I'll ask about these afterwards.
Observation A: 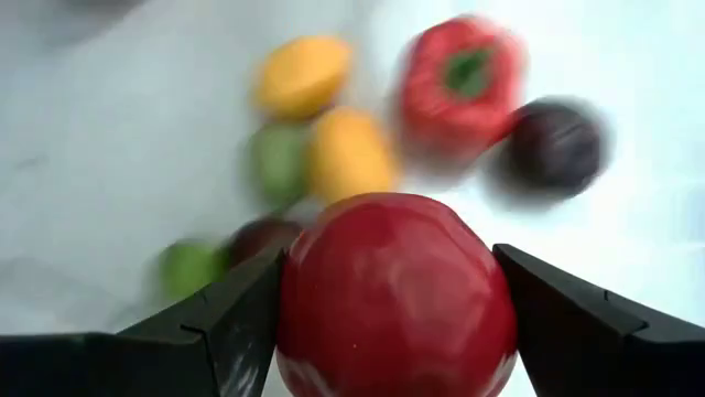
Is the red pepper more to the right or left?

right

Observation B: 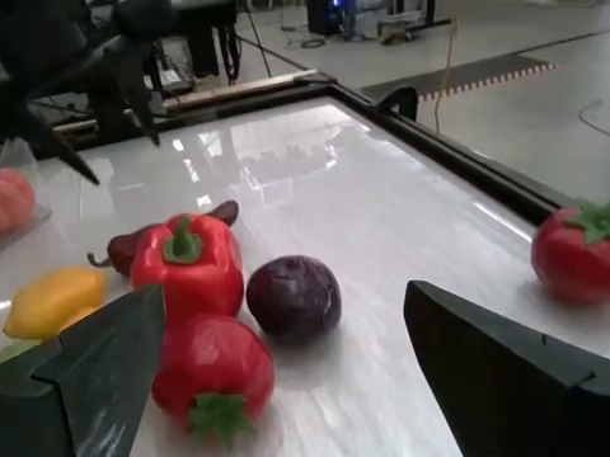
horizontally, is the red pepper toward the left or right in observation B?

left

